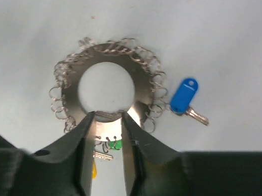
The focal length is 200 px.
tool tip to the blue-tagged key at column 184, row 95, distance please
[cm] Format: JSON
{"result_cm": 14.5}
